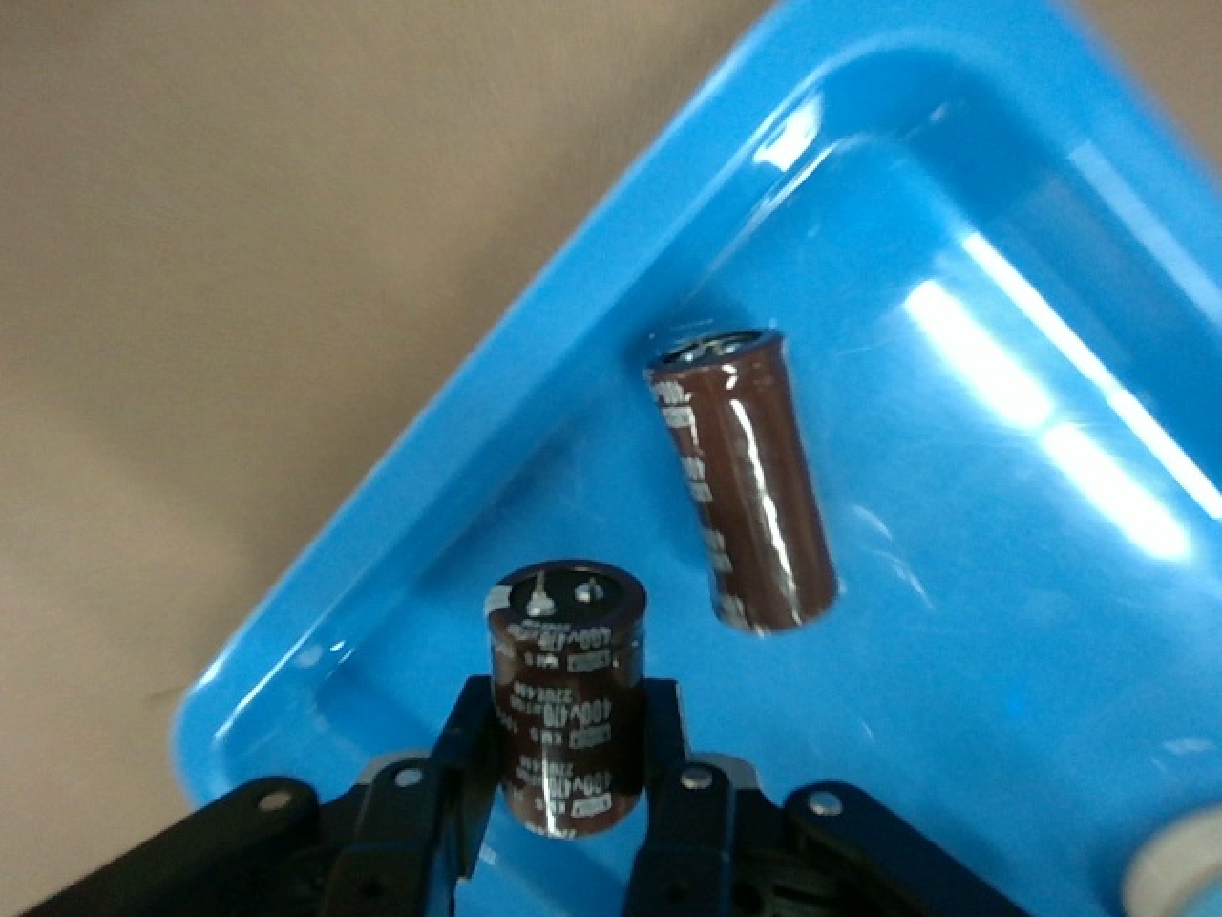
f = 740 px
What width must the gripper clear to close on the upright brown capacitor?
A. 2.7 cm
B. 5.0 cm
A
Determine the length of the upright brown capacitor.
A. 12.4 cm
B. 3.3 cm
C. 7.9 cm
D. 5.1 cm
D
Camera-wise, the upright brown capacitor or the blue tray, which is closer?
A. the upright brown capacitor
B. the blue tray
A
